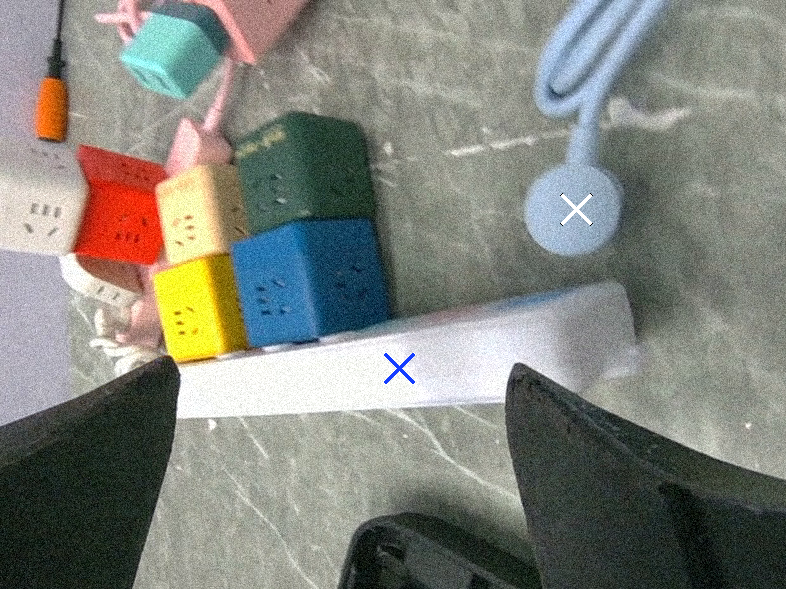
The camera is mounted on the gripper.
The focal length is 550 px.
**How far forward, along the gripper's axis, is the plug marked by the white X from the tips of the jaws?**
8.3 cm

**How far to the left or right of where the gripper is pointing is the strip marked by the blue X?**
Right 1.9 cm

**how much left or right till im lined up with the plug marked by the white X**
Right 8.7 cm

